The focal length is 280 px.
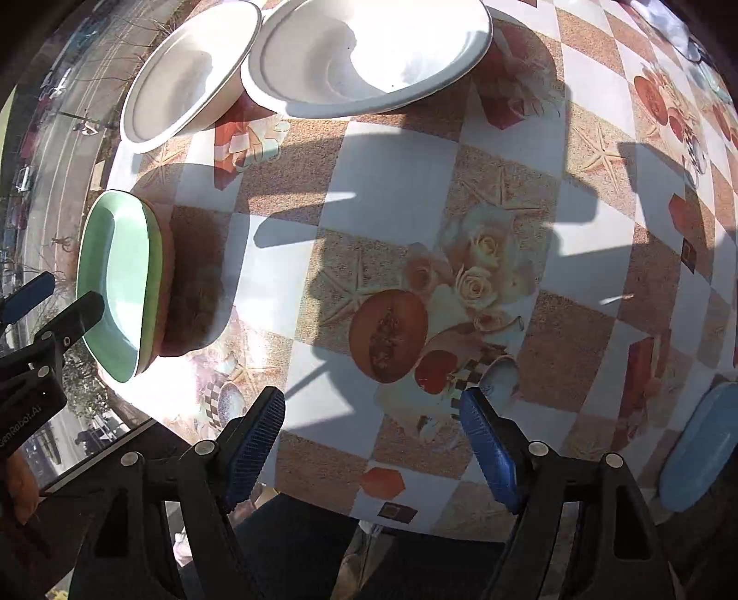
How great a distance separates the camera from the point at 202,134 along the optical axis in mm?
162

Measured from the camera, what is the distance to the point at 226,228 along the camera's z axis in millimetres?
170

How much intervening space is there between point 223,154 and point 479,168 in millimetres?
172

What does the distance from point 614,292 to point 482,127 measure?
13.4 centimetres

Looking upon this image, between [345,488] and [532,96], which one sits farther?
[345,488]

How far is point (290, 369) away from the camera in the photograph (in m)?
0.18

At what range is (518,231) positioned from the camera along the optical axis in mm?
142

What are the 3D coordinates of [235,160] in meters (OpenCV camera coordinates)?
(-0.094, -0.107, 0.162)

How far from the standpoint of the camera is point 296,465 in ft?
0.63

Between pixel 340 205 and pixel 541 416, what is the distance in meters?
0.18

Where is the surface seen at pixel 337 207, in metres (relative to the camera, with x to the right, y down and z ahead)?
(-0.020, -0.063, 0.157)

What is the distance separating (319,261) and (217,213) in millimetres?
86

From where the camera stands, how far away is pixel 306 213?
161mm

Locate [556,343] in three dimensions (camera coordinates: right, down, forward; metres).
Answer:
(0.113, 0.017, 0.148)

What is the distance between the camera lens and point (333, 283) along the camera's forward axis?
6.51 inches

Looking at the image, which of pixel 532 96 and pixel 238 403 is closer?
pixel 532 96

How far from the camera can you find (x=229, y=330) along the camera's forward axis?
18.3cm

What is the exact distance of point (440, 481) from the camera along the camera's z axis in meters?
0.18

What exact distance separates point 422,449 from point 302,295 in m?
0.13

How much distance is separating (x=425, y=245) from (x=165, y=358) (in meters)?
0.23
